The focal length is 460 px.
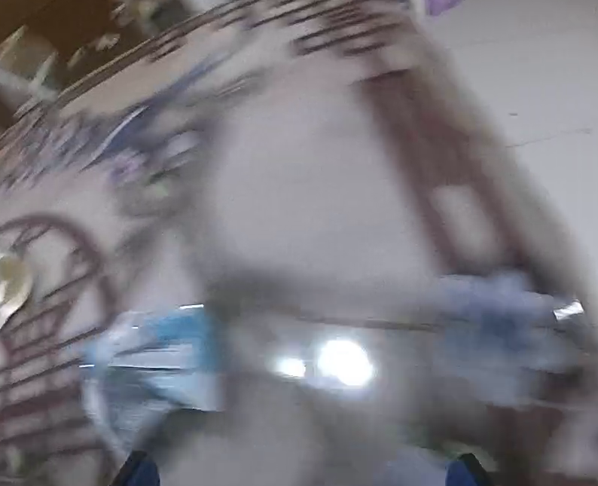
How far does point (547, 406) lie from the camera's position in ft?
0.531

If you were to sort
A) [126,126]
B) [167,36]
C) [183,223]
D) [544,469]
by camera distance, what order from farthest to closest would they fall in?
[167,36], [126,126], [183,223], [544,469]

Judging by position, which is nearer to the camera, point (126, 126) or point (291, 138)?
point (291, 138)

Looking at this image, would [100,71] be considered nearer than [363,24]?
No

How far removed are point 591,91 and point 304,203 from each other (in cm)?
150.5

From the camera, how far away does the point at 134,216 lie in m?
0.320

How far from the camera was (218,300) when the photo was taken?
9.77 inches

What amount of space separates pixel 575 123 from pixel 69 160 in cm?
137.0

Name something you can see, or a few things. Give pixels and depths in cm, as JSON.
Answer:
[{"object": "blue wrapper", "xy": [158, 362], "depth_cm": 19.9}]

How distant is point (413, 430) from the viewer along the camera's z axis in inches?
6.89

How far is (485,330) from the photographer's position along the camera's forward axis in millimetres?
191

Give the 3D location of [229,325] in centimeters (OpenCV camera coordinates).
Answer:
(-3.6, 4.2, 23.6)

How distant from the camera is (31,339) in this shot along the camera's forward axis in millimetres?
288

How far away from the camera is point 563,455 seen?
148mm

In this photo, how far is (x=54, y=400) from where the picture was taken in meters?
0.248

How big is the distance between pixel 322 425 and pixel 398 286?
75mm

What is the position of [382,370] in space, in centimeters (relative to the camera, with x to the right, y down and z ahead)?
(3.7, 5.5, 19.6)

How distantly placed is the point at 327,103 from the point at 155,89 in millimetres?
206
